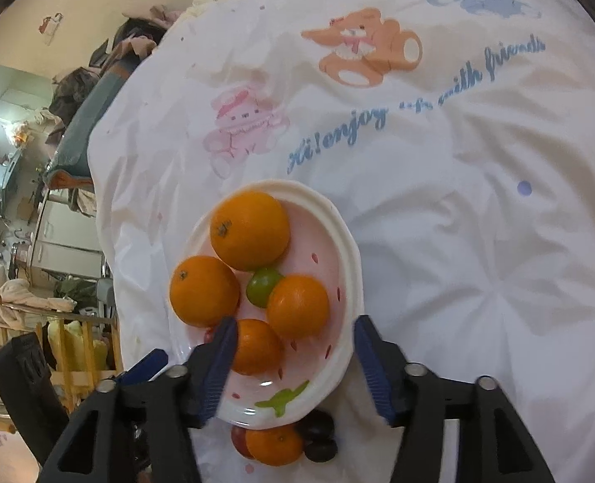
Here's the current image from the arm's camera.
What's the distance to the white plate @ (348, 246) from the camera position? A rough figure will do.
around 15 centimeters
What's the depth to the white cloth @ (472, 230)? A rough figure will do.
around 12 centimeters
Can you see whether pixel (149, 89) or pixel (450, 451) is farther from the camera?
pixel (149, 89)
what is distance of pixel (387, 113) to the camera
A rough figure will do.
around 16 centimeters
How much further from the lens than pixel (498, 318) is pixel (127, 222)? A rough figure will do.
around 25 centimeters
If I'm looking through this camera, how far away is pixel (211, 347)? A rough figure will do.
around 9 centimeters
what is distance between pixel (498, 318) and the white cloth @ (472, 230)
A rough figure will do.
around 5 centimeters
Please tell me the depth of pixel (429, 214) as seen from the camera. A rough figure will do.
around 14 centimeters
